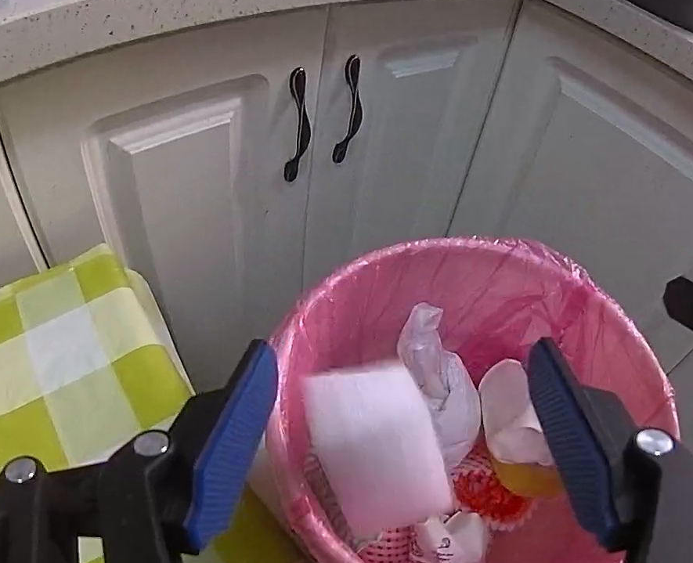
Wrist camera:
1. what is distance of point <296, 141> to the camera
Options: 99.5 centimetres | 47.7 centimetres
47.7 centimetres
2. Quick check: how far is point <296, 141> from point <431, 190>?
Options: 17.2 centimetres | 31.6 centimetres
31.6 centimetres
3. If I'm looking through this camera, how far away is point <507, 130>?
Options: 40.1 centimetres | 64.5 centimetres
64.5 centimetres
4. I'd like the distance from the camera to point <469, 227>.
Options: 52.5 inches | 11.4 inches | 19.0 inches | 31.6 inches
31.6 inches
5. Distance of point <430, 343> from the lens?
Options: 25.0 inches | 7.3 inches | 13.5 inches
13.5 inches
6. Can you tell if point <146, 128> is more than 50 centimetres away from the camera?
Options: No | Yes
No
